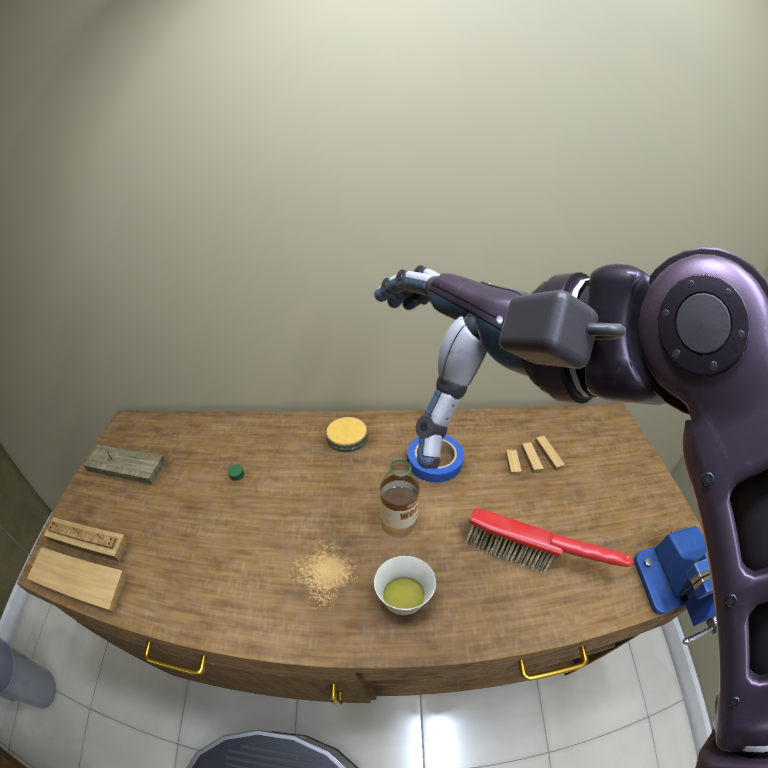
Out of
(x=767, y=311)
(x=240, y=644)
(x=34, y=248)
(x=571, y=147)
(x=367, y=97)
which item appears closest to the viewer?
(x=767, y=311)

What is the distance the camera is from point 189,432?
797 mm

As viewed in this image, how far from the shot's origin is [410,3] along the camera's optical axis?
0.385 meters

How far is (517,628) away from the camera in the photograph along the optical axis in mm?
444

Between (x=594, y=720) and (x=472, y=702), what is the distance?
452 millimetres

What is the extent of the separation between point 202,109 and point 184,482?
2.379ft

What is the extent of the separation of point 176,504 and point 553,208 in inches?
36.55

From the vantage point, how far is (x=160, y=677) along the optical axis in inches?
34.19

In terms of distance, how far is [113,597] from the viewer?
434 millimetres

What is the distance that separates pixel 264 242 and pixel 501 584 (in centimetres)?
72.6

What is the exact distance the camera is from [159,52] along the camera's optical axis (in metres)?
0.396

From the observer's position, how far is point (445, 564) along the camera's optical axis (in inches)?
21.45

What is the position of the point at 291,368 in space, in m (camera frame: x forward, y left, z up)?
(0.812, 0.206, 0.035)

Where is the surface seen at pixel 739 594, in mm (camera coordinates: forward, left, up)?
(71, -123, -73)

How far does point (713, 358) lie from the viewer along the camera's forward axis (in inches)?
3.52

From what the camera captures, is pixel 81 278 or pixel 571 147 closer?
pixel 571 147

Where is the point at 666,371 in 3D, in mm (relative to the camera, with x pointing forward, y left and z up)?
(107, -101, 4)

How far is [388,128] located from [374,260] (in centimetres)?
24.9

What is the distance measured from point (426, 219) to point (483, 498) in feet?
1.713

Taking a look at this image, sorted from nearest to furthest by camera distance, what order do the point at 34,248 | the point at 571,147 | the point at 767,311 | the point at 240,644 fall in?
the point at 767,311, the point at 240,644, the point at 571,147, the point at 34,248

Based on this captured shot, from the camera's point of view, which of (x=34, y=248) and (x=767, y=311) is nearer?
(x=767, y=311)

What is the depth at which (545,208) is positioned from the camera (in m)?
0.606

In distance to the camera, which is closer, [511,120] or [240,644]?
[240,644]
